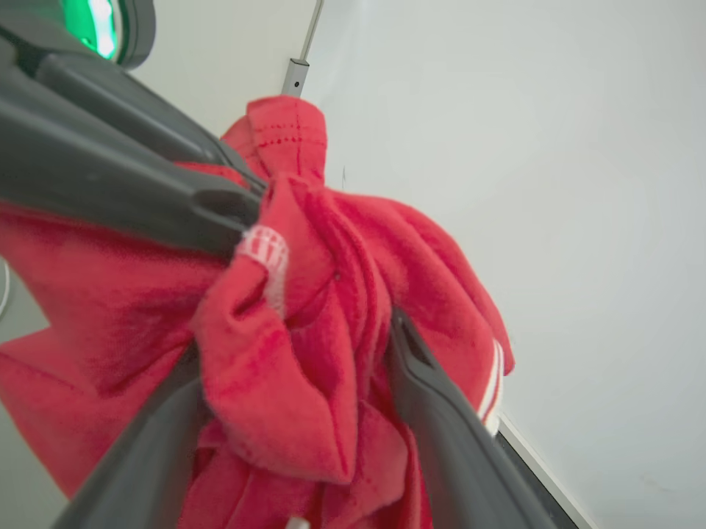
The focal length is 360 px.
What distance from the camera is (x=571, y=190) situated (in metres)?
0.601

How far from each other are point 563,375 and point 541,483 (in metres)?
0.212

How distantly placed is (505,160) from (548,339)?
1.053ft

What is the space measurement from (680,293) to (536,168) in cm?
27.3

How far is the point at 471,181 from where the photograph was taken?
2.421ft

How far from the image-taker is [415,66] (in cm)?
81.9

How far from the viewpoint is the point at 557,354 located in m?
0.632

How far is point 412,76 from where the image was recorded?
0.828m

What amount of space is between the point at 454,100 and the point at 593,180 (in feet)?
1.006

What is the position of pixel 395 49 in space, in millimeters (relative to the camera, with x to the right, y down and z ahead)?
(92, -486, 861)

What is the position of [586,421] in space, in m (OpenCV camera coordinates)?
(0.381, 0.257, 0.601)

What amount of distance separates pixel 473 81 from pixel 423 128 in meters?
0.136

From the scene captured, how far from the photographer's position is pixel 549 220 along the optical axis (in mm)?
630

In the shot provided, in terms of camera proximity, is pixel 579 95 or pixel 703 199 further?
pixel 579 95

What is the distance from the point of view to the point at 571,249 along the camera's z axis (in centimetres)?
60.5

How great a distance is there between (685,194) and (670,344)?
0.200 metres

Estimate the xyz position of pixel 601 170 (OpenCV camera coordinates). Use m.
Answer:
(0.360, -0.137, 0.567)

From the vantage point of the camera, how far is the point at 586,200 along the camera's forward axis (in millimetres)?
586

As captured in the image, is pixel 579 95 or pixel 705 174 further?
pixel 579 95

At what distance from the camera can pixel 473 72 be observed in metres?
0.714
